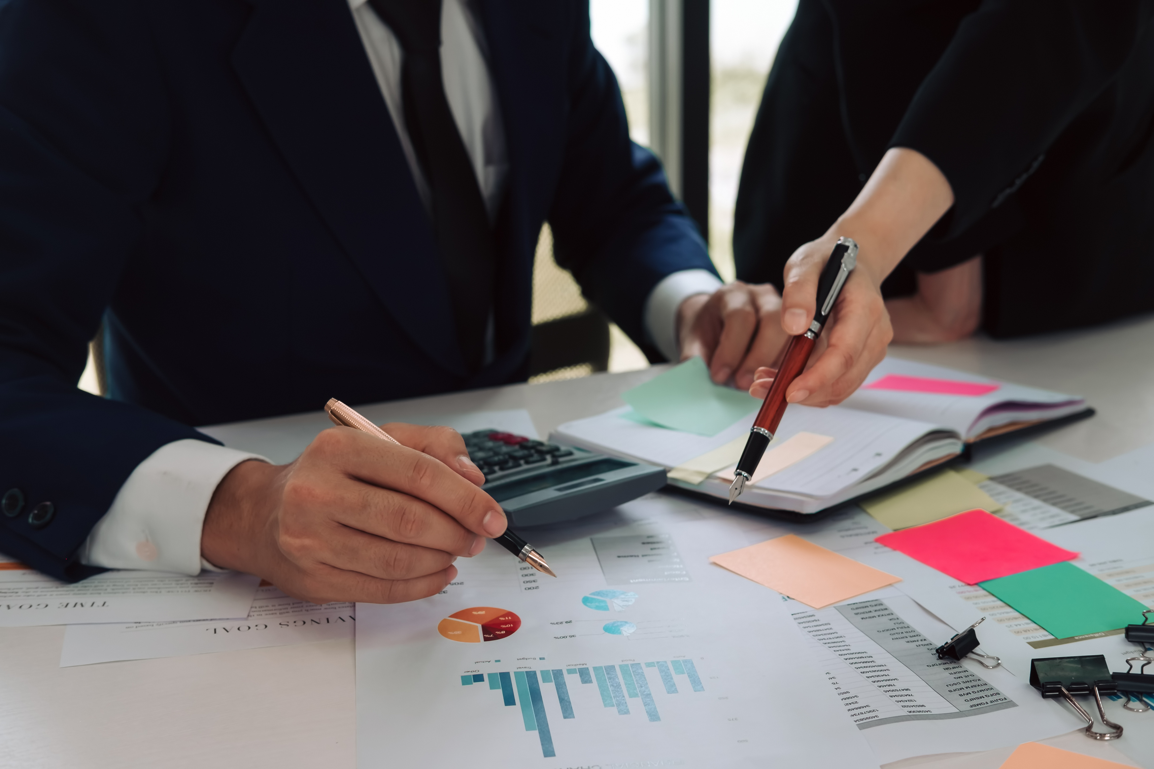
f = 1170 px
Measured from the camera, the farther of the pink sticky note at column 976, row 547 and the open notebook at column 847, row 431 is the open notebook.
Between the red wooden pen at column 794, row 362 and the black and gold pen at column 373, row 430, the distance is 211 mm.
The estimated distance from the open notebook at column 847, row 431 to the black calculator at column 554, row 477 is 179 mm.
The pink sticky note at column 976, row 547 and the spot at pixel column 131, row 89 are 533 mm apart.
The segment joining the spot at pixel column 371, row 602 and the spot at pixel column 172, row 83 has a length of 376 mm.
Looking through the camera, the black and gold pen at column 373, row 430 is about 522 mm away.
